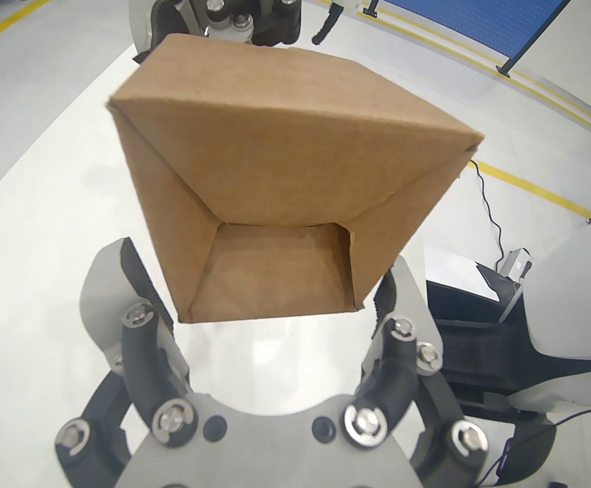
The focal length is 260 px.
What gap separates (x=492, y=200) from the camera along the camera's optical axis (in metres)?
1.569

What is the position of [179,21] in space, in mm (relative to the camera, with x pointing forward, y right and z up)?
(115, -56, 109)

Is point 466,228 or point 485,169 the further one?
point 485,169

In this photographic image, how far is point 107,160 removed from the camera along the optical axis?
1.053ft

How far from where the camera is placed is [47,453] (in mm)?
175

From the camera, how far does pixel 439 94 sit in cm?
199.5

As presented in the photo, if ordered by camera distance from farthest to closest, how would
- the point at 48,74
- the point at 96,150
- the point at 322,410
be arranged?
the point at 48,74
the point at 96,150
the point at 322,410

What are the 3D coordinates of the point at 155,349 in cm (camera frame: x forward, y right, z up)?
(7.1, -4.2, -3.2)

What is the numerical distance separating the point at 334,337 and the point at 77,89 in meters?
1.617

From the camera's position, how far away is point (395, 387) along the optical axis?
0.070m

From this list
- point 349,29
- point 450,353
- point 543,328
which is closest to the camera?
point 543,328

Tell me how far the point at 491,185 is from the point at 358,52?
137.7 cm

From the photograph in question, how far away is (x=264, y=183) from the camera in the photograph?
0.065 m

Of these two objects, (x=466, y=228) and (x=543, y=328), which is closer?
(x=543, y=328)

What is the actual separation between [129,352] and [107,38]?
2.053m

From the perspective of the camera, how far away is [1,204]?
0.252m

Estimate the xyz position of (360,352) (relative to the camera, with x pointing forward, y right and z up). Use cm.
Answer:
(31.4, 8.0, -13.2)

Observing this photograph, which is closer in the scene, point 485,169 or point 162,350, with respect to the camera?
point 162,350

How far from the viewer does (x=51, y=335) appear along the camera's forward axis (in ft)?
0.707

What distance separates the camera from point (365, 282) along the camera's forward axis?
105 millimetres

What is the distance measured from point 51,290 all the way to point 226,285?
0.263 meters

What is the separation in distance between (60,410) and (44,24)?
222.9cm

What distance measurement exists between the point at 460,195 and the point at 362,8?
7.172 ft
